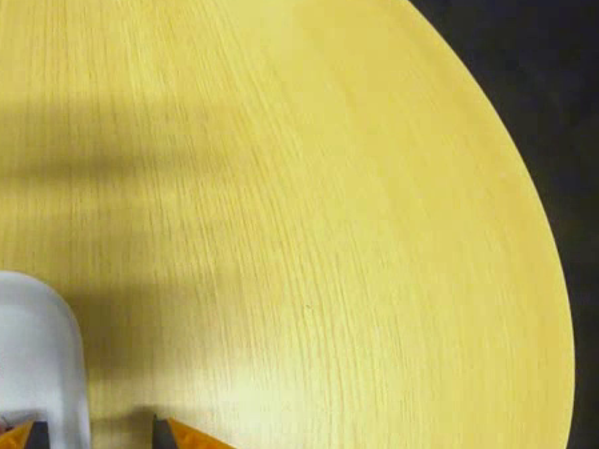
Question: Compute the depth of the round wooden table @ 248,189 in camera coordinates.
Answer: 7.9 inches.

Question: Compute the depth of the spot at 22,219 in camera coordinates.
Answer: 6.1 inches.

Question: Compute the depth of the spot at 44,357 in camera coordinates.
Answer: 5.2 inches.

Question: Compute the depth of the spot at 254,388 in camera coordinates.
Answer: 6.4 inches.

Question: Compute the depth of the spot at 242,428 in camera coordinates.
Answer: 6.0 inches.

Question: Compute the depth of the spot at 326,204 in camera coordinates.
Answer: 8.4 inches.

